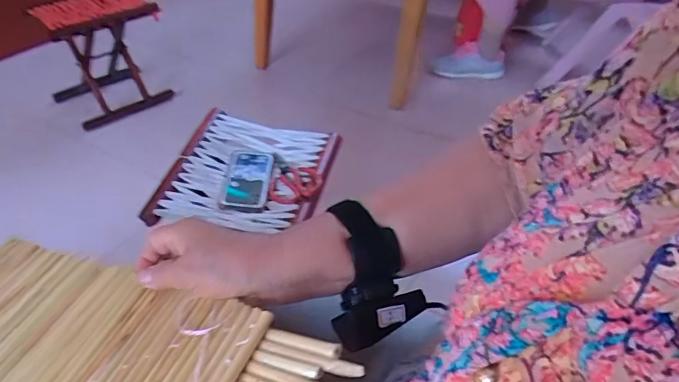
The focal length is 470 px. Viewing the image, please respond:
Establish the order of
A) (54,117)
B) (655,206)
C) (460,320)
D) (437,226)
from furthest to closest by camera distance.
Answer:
(54,117) > (437,226) > (460,320) > (655,206)

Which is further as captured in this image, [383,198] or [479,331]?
[383,198]

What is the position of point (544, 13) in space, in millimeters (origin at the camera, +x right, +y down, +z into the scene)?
(735, -647, 1995)

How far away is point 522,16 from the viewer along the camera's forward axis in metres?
1.999

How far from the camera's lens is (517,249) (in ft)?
0.787

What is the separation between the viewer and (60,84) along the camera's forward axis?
6.157ft

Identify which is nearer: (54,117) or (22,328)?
(22,328)

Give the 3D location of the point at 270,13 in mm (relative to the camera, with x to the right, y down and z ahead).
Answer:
(-257, -620, 1715)

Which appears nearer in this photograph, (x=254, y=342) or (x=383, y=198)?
(x=254, y=342)

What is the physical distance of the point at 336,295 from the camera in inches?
14.51

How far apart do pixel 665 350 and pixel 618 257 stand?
41mm

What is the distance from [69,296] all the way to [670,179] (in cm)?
41.9

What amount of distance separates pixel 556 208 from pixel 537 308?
67mm

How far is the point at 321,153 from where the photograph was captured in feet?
2.935

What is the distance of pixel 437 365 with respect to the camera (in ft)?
0.746

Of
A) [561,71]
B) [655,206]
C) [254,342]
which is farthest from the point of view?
[561,71]

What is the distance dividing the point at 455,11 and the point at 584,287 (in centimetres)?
214.4

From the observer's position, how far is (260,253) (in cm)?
33.6

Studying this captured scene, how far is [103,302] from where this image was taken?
362 millimetres

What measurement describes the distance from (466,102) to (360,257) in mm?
1722

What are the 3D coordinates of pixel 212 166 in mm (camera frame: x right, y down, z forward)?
(-238, -44, 854)

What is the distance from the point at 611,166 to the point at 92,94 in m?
1.652

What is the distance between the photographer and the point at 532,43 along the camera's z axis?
2.036 metres
